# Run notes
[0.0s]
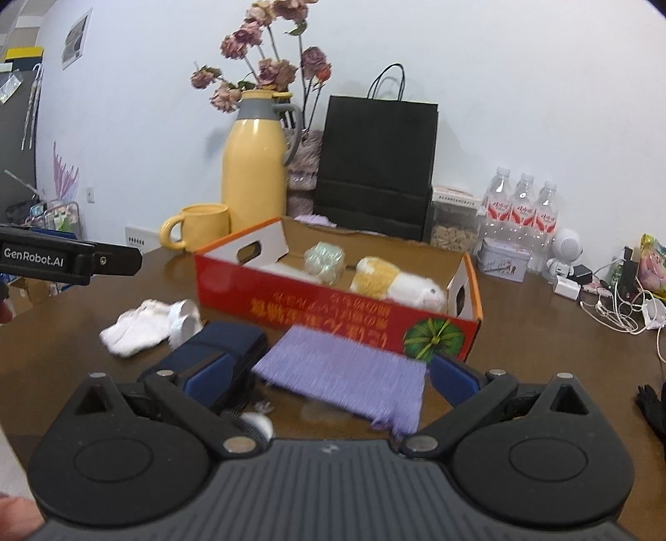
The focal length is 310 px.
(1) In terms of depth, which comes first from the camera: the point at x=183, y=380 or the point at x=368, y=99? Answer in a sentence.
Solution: Between the point at x=183, y=380 and the point at x=368, y=99, the lens is nearest to the point at x=183, y=380.
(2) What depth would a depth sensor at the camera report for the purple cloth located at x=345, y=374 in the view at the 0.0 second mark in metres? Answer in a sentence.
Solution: The estimated depth of the purple cloth located at x=345, y=374 in the view at the 0.0 second mark from the camera is 0.258 m.
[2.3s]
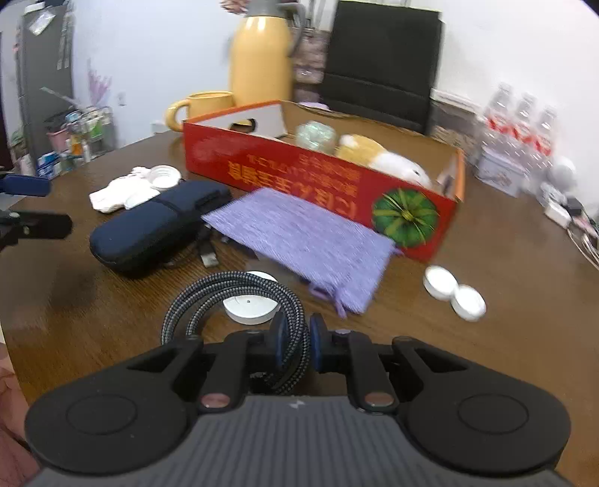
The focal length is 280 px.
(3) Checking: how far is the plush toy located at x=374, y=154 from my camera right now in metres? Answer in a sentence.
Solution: Measured from the camera, the plush toy located at x=374, y=154 is 0.303 m away.
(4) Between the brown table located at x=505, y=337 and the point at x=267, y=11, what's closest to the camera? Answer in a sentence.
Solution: In the comparison between the brown table located at x=505, y=337 and the point at x=267, y=11, the closer to the camera is the brown table located at x=505, y=337.
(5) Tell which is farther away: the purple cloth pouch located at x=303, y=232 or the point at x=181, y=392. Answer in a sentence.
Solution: In terms of distance to the camera, between the purple cloth pouch located at x=303, y=232 and the point at x=181, y=392 the larger belongs to the purple cloth pouch located at x=303, y=232.
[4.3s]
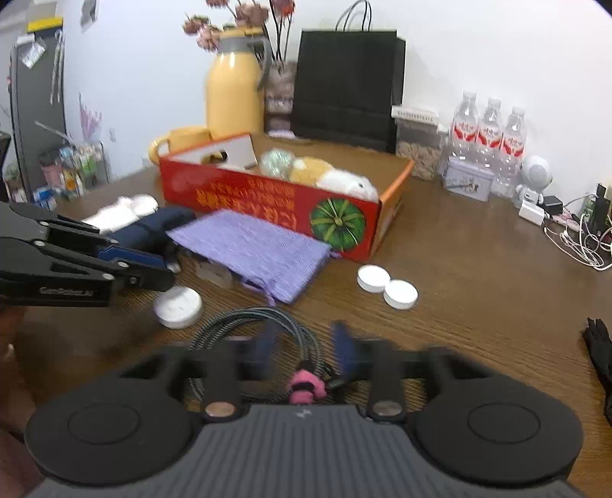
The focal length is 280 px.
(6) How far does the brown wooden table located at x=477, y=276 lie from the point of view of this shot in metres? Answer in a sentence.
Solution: Along the camera's viewing axis, the brown wooden table located at x=477, y=276 is 0.285 m out.
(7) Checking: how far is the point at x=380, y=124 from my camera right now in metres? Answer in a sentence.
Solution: The point at x=380, y=124 sits 0.568 m from the camera.
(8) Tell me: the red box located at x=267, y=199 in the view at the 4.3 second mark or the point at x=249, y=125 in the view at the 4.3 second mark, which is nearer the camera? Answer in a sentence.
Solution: Depth-wise, of the red box located at x=267, y=199 in the view at the 4.3 second mark and the point at x=249, y=125 in the view at the 4.3 second mark, the nearer is the red box located at x=267, y=199 in the view at the 4.3 second mark.
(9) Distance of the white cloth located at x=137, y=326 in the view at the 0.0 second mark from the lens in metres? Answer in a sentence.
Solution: Relative to the camera, the white cloth located at x=137, y=326 in the view at the 0.0 second mark sits at a depth of 0.298 m.
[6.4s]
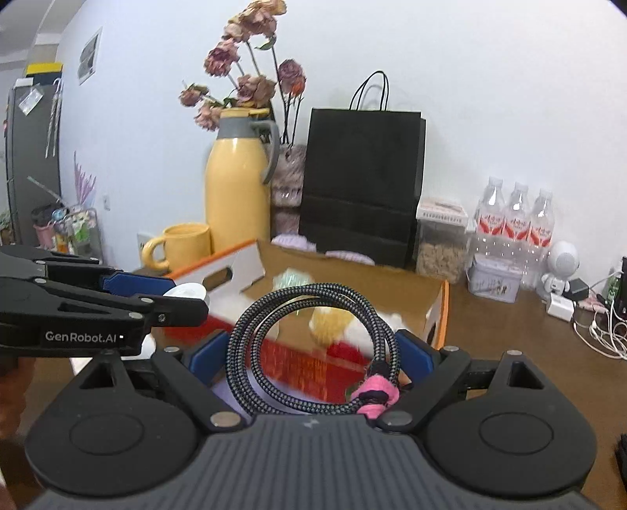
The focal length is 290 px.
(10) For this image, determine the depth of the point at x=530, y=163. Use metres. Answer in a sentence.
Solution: The depth at the point at x=530, y=163 is 0.487 m.
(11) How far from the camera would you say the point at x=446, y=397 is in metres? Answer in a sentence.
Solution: Relative to the camera, the point at x=446, y=397 sits at a depth of 0.065 m.
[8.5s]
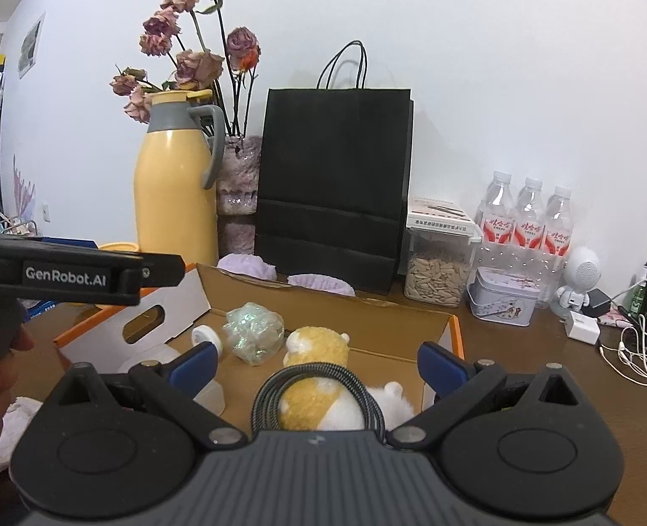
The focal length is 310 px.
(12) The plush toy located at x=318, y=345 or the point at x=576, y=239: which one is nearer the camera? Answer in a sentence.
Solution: Between the plush toy located at x=318, y=345 and the point at x=576, y=239, the one that comes first in depth is the plush toy located at x=318, y=345.
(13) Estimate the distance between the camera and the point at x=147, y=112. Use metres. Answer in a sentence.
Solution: Measured from the camera, the point at x=147, y=112 is 0.447 m away.
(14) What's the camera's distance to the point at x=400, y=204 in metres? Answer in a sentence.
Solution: Measured from the camera, the point at x=400, y=204 is 0.457 m away.
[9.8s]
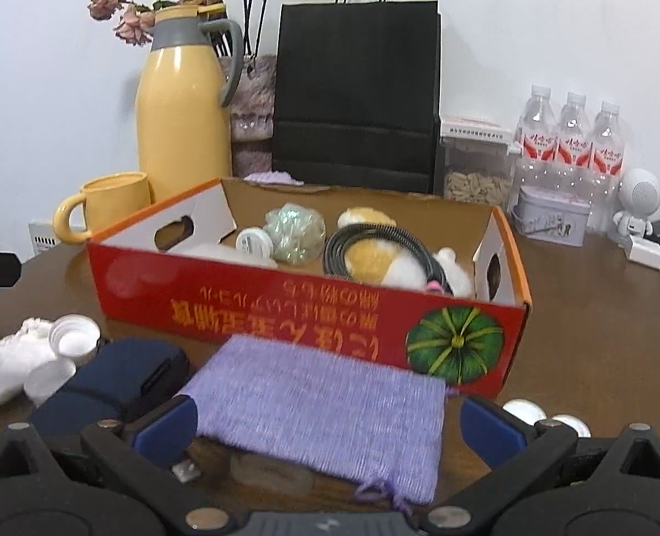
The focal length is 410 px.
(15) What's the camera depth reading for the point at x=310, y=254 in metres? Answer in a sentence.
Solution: From the lens, the point at x=310, y=254 is about 0.427 m away.
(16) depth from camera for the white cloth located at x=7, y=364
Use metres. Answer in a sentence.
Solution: From where the picture was taken, the white cloth located at x=7, y=364 is about 0.236 m away.
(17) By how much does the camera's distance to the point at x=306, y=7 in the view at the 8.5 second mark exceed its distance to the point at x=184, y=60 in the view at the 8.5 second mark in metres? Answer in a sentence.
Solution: With the point at x=184, y=60 in the view at the 8.5 second mark set to zero depth, the point at x=306, y=7 in the view at the 8.5 second mark sits at 0.101 m.
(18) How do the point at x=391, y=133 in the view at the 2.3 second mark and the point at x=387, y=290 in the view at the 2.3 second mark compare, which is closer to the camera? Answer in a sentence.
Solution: Between the point at x=391, y=133 in the view at the 2.3 second mark and the point at x=387, y=290 in the view at the 2.3 second mark, the one more in the foreground is the point at x=387, y=290 in the view at the 2.3 second mark.
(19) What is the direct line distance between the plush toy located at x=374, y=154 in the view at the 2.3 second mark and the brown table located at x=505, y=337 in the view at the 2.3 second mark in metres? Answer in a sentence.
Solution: As the crow flies, the plush toy located at x=374, y=154 in the view at the 2.3 second mark to the brown table located at x=505, y=337 in the view at the 2.3 second mark is 0.239 m.
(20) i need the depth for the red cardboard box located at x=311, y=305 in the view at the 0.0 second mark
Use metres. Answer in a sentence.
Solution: The camera sees the red cardboard box located at x=311, y=305 in the view at the 0.0 second mark at a depth of 0.315 m.
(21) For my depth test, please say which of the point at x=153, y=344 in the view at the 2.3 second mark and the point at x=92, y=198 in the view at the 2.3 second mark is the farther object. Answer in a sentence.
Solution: Of the pair the point at x=153, y=344 in the view at the 2.3 second mark and the point at x=92, y=198 in the view at the 2.3 second mark, the one farther out is the point at x=92, y=198 in the view at the 2.3 second mark.
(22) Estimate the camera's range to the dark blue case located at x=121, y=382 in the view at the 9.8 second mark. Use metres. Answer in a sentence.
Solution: From where the picture was taken, the dark blue case located at x=121, y=382 in the view at the 9.8 second mark is about 0.201 m away.
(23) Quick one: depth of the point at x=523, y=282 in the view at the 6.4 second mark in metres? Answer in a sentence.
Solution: The z-distance from the camera to the point at x=523, y=282 in the view at the 6.4 second mark is 0.535 m.
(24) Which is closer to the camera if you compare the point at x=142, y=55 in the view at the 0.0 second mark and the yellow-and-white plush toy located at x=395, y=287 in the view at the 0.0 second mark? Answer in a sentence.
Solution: The nearer to the camera, of the point at x=142, y=55 in the view at the 0.0 second mark and the yellow-and-white plush toy located at x=395, y=287 in the view at the 0.0 second mark, is the yellow-and-white plush toy located at x=395, y=287 in the view at the 0.0 second mark.
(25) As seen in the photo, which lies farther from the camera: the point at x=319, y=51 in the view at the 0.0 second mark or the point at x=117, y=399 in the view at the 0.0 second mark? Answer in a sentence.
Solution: Between the point at x=319, y=51 in the view at the 0.0 second mark and the point at x=117, y=399 in the view at the 0.0 second mark, the one lying at greater depth is the point at x=319, y=51 in the view at the 0.0 second mark.
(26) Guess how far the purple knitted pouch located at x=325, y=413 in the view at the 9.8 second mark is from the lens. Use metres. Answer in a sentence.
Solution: Relative to the camera, the purple knitted pouch located at x=325, y=413 in the view at the 9.8 second mark sits at a depth of 0.207 m.
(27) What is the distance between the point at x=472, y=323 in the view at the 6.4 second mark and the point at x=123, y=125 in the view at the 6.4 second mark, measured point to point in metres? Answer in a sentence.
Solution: Going straight from the point at x=472, y=323 in the view at the 6.4 second mark to the point at x=123, y=125 in the view at the 6.4 second mark covers 1.571 m.
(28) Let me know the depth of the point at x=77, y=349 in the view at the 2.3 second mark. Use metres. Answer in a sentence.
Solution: The depth at the point at x=77, y=349 in the view at the 2.3 second mark is 0.140 m.
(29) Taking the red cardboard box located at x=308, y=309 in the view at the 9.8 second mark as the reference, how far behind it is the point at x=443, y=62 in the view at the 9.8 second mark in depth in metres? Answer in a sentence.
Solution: Depth-wise, the point at x=443, y=62 in the view at the 9.8 second mark exceeds the red cardboard box located at x=308, y=309 in the view at the 9.8 second mark by 0.364 m.
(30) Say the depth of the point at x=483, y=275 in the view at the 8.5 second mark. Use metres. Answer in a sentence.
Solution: The point at x=483, y=275 in the view at the 8.5 second mark has a depth from the camera of 0.454 m.
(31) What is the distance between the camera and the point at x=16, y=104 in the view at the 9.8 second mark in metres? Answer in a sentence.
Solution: The point at x=16, y=104 in the view at the 9.8 second mark sits 0.946 m from the camera.
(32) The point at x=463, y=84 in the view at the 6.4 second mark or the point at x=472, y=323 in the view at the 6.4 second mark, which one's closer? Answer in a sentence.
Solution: Of the point at x=472, y=323 in the view at the 6.4 second mark and the point at x=463, y=84 in the view at the 6.4 second mark, the shallower in depth is the point at x=472, y=323 in the view at the 6.4 second mark.
